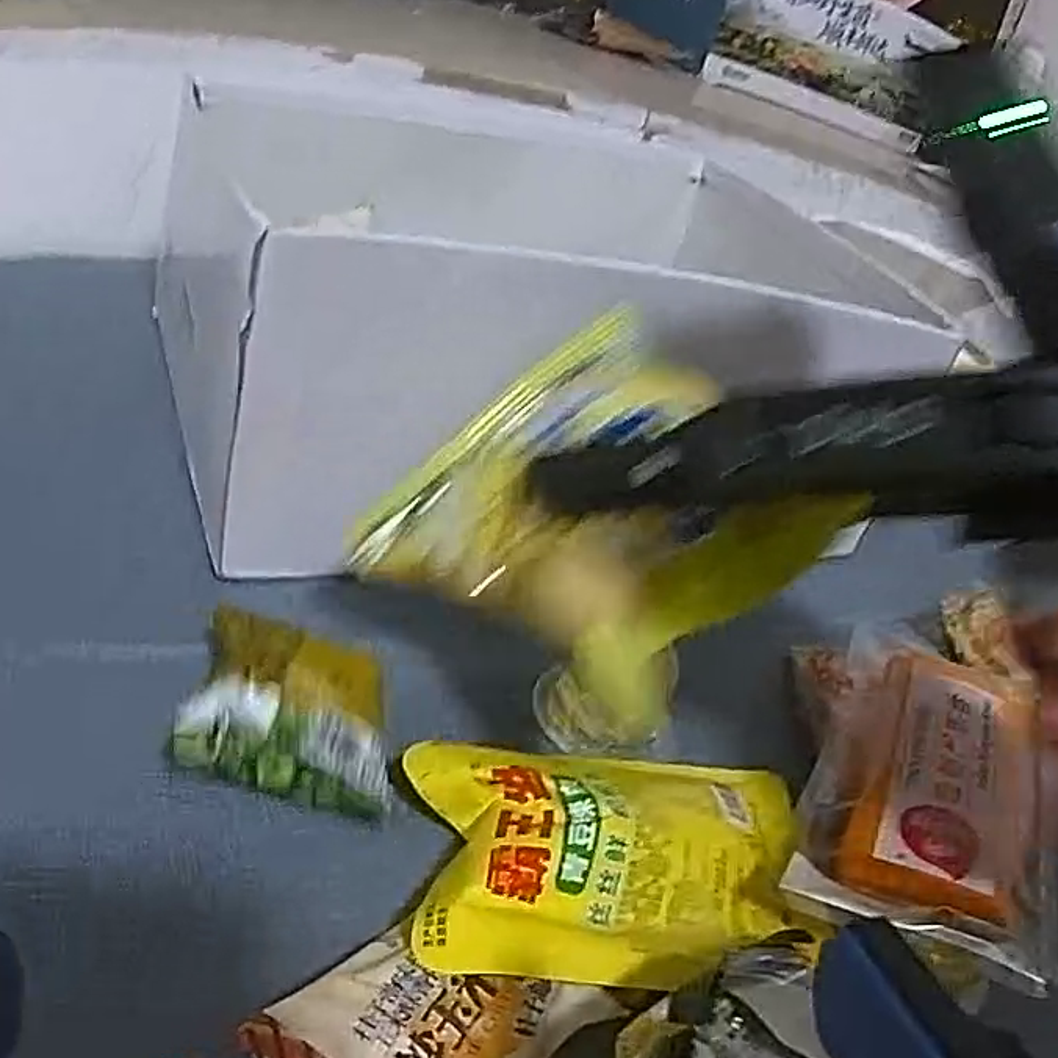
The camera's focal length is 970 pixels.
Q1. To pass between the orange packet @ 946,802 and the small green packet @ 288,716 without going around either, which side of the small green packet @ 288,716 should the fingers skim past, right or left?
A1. Right

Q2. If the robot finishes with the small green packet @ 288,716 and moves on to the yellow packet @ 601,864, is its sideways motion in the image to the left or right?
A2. Right

